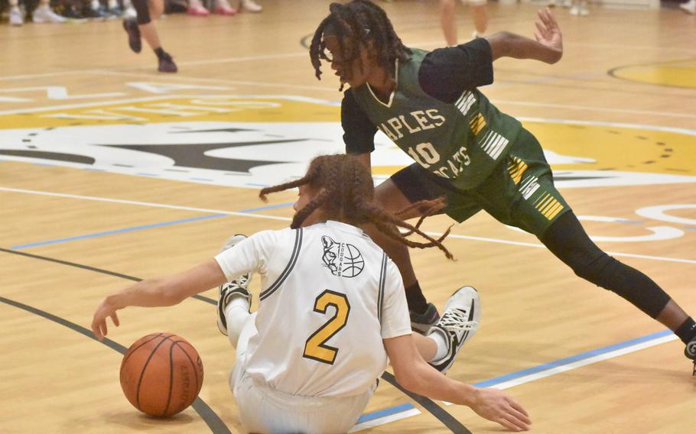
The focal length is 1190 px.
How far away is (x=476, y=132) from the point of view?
4520mm

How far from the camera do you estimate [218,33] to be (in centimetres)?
1959

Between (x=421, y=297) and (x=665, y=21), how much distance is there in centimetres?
1856

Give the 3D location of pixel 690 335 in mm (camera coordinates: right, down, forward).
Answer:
(1254, 436, 4344)

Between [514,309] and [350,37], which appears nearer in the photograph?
[350,37]

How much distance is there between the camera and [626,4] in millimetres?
25484

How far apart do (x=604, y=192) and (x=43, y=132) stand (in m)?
5.00

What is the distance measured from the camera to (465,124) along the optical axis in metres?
4.48

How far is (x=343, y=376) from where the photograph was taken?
3561 millimetres

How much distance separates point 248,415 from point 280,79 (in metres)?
10.6

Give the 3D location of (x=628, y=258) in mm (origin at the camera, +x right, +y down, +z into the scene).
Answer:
(1464, 218, 6191)

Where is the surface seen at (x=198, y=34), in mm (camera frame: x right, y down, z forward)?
(-2452, -3004, 19438)

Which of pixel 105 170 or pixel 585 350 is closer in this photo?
pixel 585 350

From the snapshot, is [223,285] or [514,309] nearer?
[223,285]

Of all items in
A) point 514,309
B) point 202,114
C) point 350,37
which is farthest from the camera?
point 202,114

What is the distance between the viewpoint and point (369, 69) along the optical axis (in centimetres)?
439

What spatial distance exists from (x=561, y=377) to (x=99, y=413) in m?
1.69

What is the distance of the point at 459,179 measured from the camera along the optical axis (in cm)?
462

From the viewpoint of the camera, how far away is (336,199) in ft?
11.8

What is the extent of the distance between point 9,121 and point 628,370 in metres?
7.73

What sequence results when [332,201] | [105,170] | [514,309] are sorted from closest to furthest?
1. [332,201]
2. [514,309]
3. [105,170]

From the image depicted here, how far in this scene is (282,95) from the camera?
12727 millimetres

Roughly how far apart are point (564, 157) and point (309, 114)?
9.93ft
